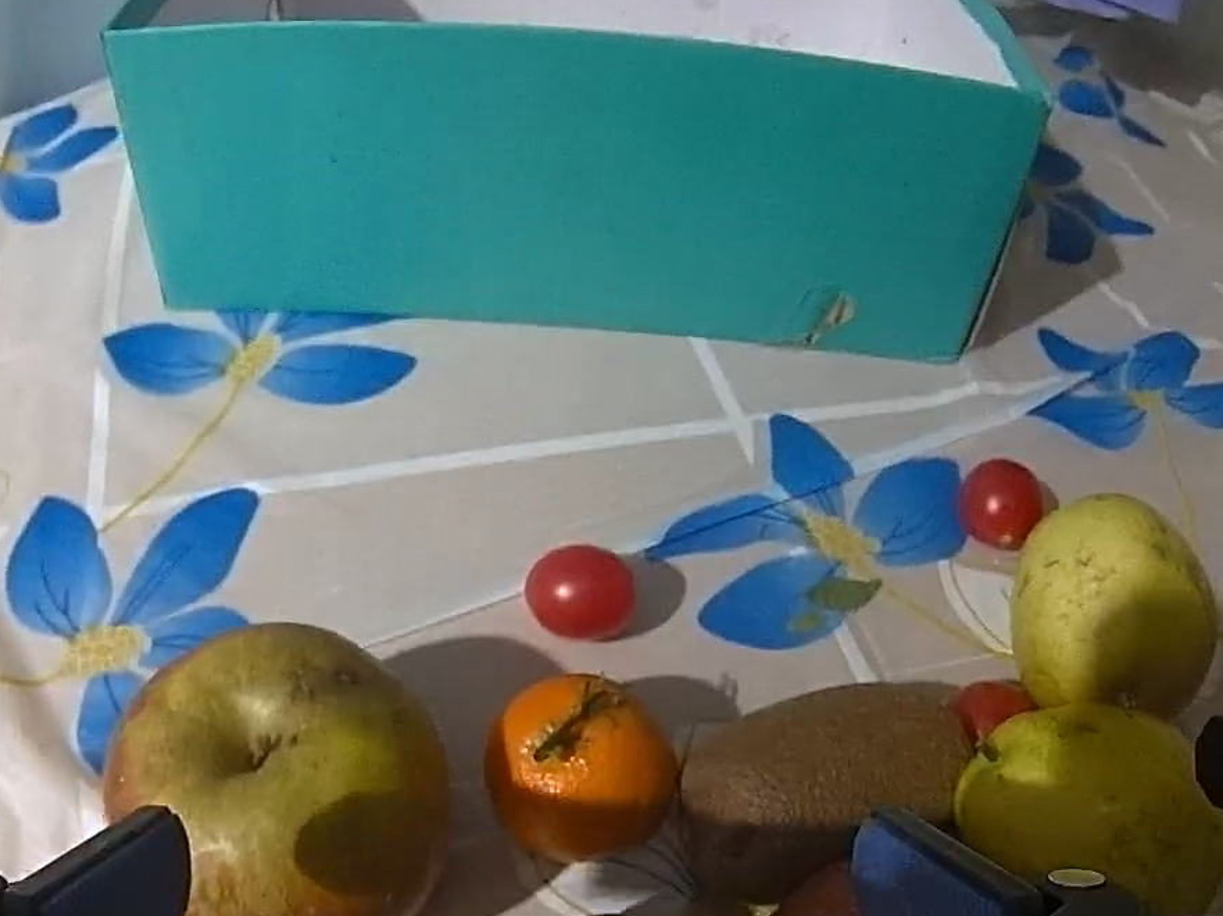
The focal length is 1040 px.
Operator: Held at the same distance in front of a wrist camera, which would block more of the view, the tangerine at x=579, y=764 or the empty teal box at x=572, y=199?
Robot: the empty teal box
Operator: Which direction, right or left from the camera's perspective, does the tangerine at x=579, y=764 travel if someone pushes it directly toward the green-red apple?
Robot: left
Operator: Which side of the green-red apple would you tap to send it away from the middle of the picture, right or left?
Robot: right
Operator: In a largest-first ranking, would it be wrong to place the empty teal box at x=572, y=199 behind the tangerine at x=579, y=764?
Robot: yes
